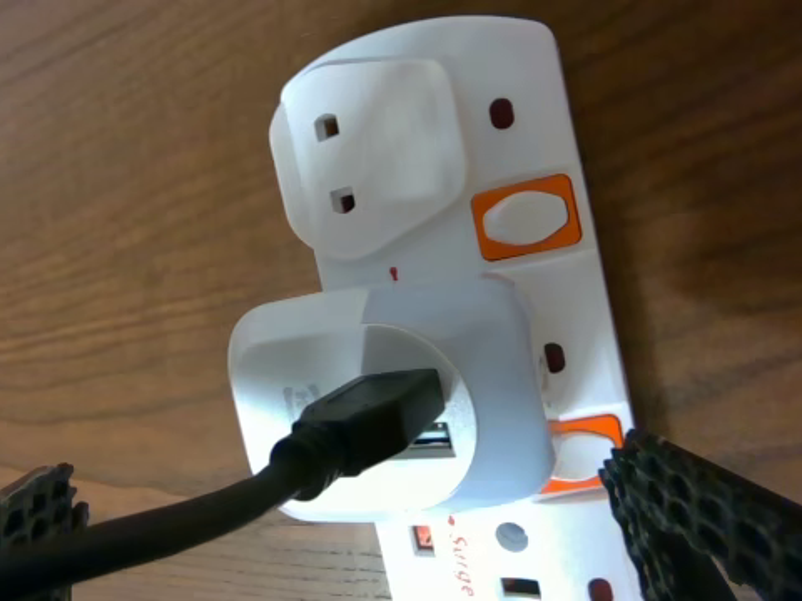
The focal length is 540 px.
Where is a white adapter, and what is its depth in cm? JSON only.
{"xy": [430, 172], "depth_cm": 12.1}
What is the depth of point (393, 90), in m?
0.122
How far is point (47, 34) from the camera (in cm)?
21.2
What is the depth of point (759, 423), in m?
0.123
